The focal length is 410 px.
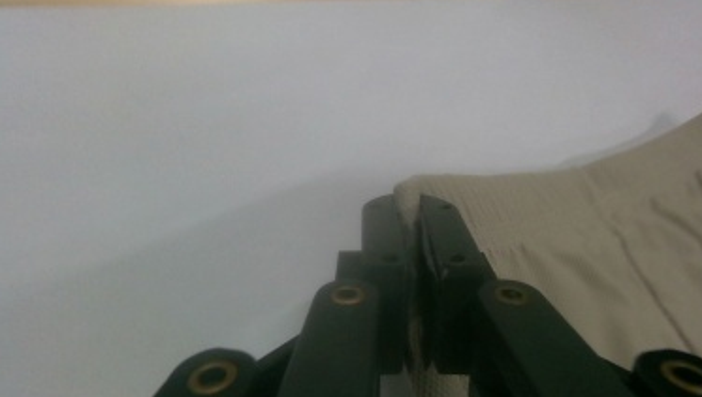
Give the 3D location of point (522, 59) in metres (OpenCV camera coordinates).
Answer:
(0.098, -0.080, 0.230)

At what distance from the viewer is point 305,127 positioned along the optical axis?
15.9cm

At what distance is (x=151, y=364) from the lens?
0.341ft

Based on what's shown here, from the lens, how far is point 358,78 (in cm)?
18.3

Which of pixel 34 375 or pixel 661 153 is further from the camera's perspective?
pixel 661 153

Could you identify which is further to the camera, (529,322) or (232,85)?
(232,85)

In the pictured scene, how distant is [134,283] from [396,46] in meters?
0.156

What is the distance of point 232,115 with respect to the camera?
152 mm

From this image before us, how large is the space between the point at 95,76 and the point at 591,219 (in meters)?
0.199

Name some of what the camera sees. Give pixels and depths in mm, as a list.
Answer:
- trousers (629,226): 172 mm

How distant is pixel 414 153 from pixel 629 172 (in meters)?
0.111

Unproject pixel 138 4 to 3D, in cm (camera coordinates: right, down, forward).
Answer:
(-8.6, -7.8, 16.9)

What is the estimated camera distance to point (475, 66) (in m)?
0.213

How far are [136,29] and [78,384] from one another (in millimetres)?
128

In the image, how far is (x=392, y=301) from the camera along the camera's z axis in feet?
0.255

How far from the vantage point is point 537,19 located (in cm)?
26.2

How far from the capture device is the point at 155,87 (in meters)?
0.149

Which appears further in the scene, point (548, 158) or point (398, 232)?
point (548, 158)
